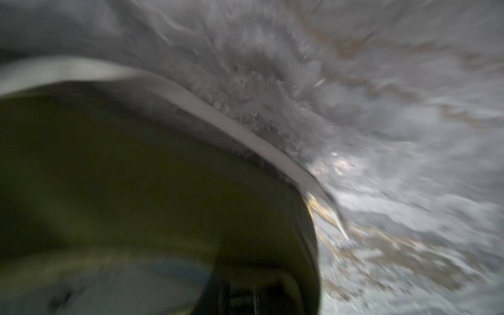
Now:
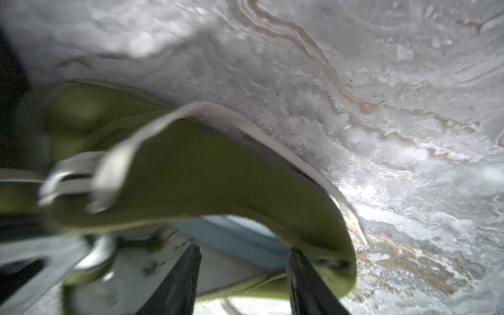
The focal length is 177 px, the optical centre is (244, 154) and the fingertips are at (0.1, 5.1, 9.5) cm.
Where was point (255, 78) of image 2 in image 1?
[175, 16]
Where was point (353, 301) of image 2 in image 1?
[339, 300]
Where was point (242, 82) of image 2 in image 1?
[157, 25]
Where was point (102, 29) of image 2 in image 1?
out of view
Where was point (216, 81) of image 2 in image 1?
[122, 29]
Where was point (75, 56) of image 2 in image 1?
out of view
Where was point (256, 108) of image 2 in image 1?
[186, 66]
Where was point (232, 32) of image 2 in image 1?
out of view
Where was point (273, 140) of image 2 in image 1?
[217, 113]
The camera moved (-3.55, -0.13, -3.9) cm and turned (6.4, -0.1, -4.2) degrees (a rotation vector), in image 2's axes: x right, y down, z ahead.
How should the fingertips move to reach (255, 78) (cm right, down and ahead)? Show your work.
Same point in image 1: (175, 16)
Lens distortion: small
Without the rotation = (175, 16) rotated by (-6.4, 0.1, 4.2) degrees = (189, 41)
Disparity in x = 189 - 255 = -66 px
Pixels from centre = 189 - 244 = -55 px
Depth = (focal length * move right - pixels from centre * move ahead) / disparity = (177 * (-3.55) - (-55) * (-3.9)) / (-66) = (-628.35 - 214.5) / (-66) = -842.85 / (-66) = 12.8 cm
Right of the camera: about 0.8 cm
Down from the camera: about -5.1 cm
From the fingertips = (right, down, depth) - fingertips = (0.8, -5.1, 12.8) - (0.1, 5.1, 9.5) = (0.7, -10.2, 3.3) cm
Between the fingers? no
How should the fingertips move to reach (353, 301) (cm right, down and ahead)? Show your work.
Same point in image 1: (339, 300)
Lens distortion: small
Without the rotation = (339, 300) rotated by (-6.4, 0.1, 4.2) degrees = (337, 345)
Disparity in y = 345 - 301 = 44 px
Pixels from centre = 345 - 154 = 191 px
Depth = (focal length * move down - pixels from centre * move ahead) / disparity = (177 * (-0.13) - 191 * (-3.9)) / 44 = (-23.01 - (-744.9)) / 44 = 721.89 / 44 = 16.4 cm
Right of the camera: about 10.2 cm
Down from the camera: about 12.8 cm
From the fingertips = (right, down, depth) - fingertips = (10.2, 12.8, 16.4) - (0.1, 5.1, 9.5) = (10.1, 7.7, 6.9) cm
Between the fingers? no
